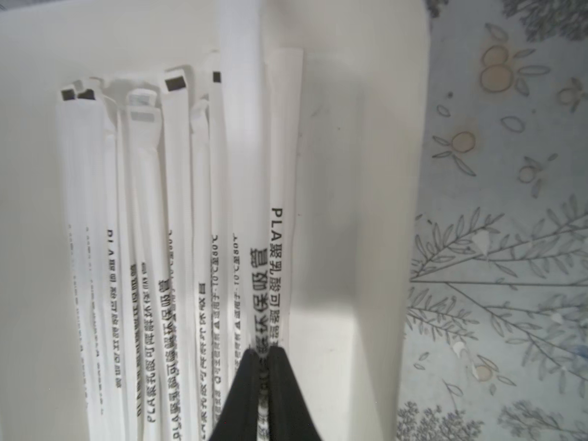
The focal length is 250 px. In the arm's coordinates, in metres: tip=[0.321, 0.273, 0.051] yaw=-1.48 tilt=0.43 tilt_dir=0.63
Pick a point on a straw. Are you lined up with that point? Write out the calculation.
Straw: pixel (283, 190)
Spot straight below the gripper: (278, 323)
Offset right in the image ~ 0.002 m
Offset up in the image ~ 0.061 m
Image right, in the arm's axes = (cos(yaw), sin(yaw)) = (cos(-1.48), sin(-1.48)) = (0.091, -0.996)
Image up, in the arm's axes = (-sin(yaw), cos(yaw)) = (0.996, 0.091)
Move = offset right * image right + offset up * image up = 0.002 * (0.091, -0.996) + 0.061 * (0.996, 0.091) = (0.061, 0.004) m
New position = tip + move = (0.321, 0.273) + (0.061, 0.004) = (0.382, 0.277) m
Distance to move = sqrt(0.061**2 + 0.004**2) = 0.061 m
Lined up (within 0.02 m)? 0.061 >= 0.02, so no
